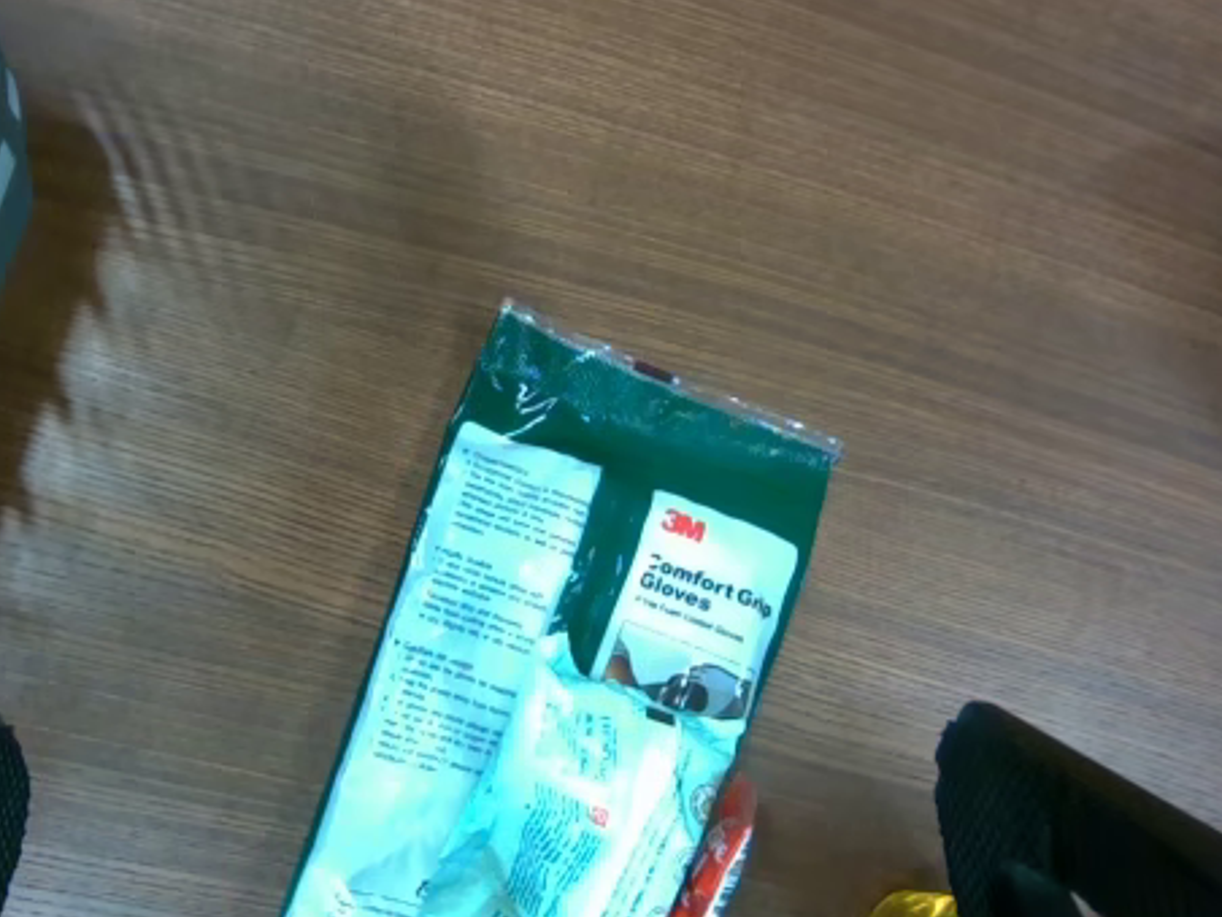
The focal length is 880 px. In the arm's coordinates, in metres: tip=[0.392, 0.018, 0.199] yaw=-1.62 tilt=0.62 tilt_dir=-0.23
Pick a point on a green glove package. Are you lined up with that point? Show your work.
Green glove package: pixel (623, 504)
Going straight down, the gripper lands at: (406, 638)
Error right in the picture ≈ 0.073 m
Error up in the picture ≈ 0.045 m
Picture right, in the arm's axes = (cos(yaw), sin(yaw)) = (cos(-1.62), sin(-1.62)) = (-0.049, -0.999)
Picture up, in the arm's axes = (-sin(yaw), cos(yaw)) = (0.999, -0.049)
Move = error right × picture right + error up × picture up = 0.073 × (-0.049, -0.999) + 0.045 × (0.999, -0.049) = (0.041, -0.075) m
Goal = tip + move = (0.392, 0.018) + (0.041, -0.075) = (0.433, -0.057) m
Distance to move = √(0.041² + (-0.075)²) = 0.085 m
Lined up (within 0.02 m)? 0.085 ≥ 0.02, so no
